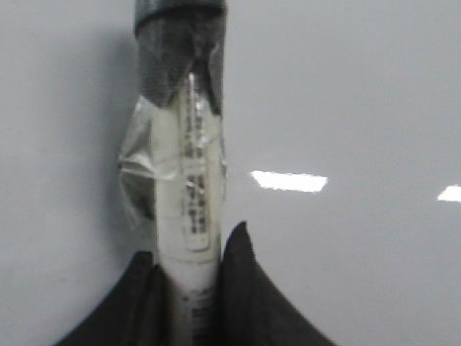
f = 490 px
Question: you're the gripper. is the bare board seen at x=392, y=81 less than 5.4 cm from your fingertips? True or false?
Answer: False.

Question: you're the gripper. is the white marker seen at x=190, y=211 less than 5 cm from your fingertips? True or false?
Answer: True.

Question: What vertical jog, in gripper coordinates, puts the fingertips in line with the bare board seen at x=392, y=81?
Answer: Up 4.7 cm.

